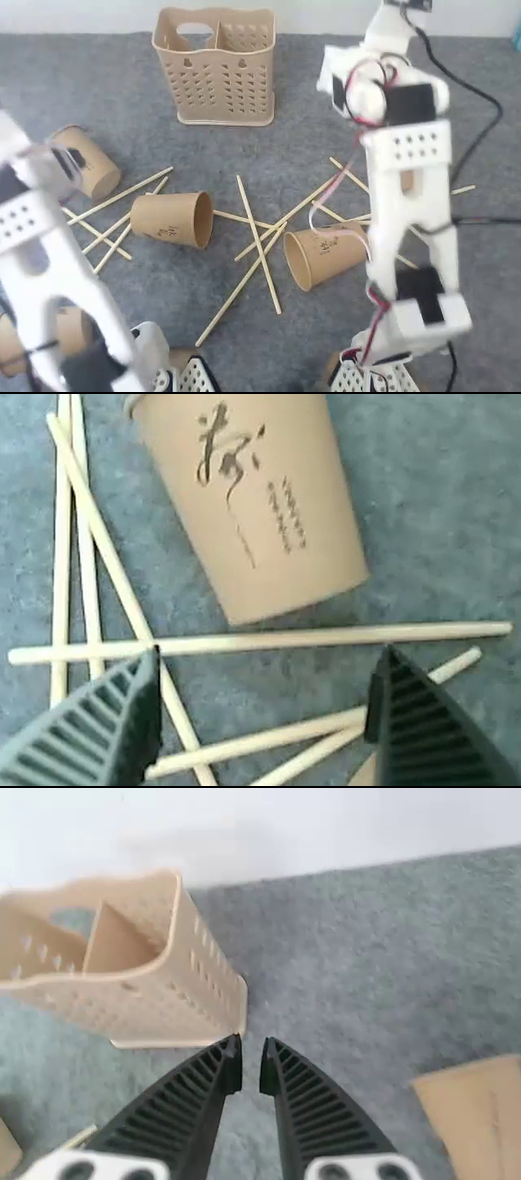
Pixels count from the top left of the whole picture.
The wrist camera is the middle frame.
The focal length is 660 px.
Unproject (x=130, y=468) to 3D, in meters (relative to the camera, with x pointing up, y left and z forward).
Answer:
(0.042, 0.045, 0.225)

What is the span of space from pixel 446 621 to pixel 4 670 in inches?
6.06

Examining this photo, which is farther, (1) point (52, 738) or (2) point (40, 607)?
(2) point (40, 607)

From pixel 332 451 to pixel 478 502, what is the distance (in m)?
0.08

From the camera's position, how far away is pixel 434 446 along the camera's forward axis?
0.24 metres

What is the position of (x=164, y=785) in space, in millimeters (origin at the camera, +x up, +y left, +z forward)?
(-67, 33, 230)

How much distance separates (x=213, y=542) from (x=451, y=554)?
97 millimetres

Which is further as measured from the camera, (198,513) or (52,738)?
(198,513)

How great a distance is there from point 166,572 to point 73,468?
0.05 m

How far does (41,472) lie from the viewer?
0.726 feet

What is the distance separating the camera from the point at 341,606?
0.24 metres

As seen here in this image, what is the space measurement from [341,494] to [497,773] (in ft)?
0.37

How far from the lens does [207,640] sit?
8.88 inches

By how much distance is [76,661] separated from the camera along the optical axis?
22.0cm

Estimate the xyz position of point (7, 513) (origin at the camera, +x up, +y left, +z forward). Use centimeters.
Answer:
(2.6, 8.6, 21.9)

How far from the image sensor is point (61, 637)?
0.716 ft

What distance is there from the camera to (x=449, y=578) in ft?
0.80

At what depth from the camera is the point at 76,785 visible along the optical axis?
0.299 feet

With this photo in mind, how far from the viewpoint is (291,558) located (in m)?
0.19

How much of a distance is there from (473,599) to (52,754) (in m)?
0.18
